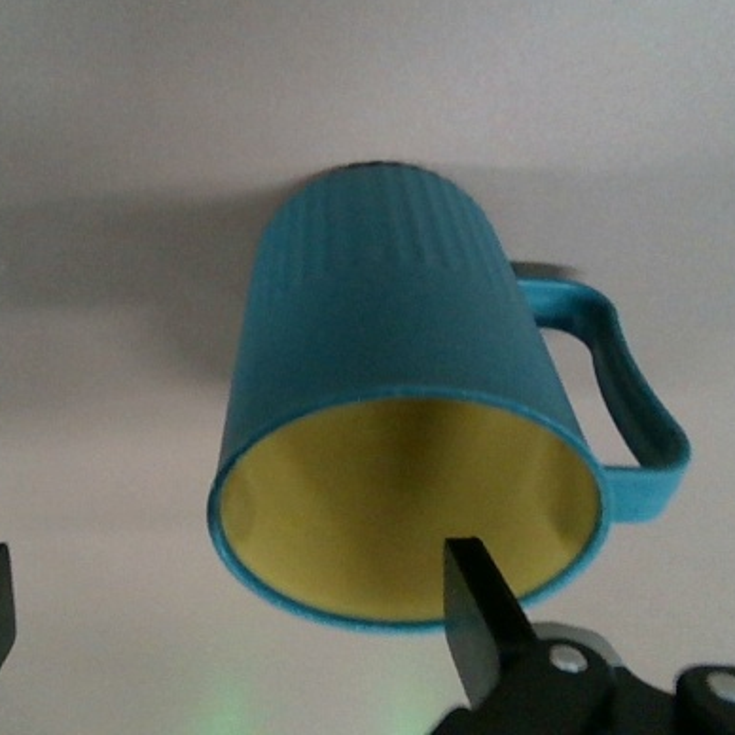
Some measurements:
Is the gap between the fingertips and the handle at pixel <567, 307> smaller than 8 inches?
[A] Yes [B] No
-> A
